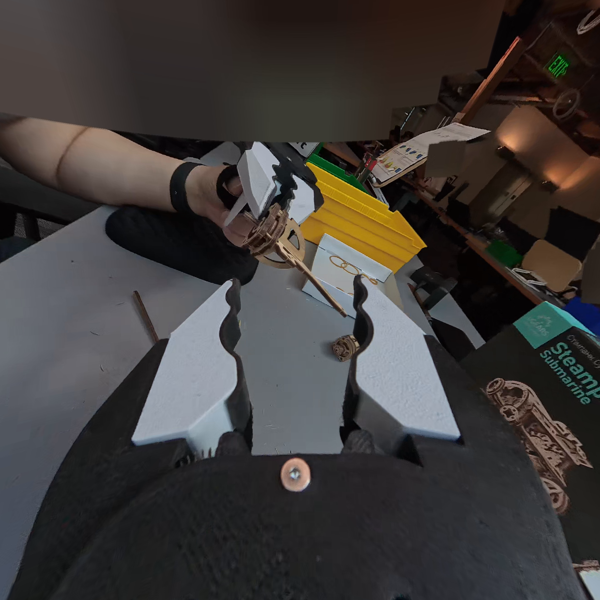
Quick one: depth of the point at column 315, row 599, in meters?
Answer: approx. 0.04 meters
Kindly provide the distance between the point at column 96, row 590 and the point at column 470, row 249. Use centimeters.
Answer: approx. 284 centimeters
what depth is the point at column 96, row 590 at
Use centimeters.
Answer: approx. 4 centimeters
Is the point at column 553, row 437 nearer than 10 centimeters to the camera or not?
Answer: no
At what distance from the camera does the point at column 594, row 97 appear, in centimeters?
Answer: approx. 386 centimeters
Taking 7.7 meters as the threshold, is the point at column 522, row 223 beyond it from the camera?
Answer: no
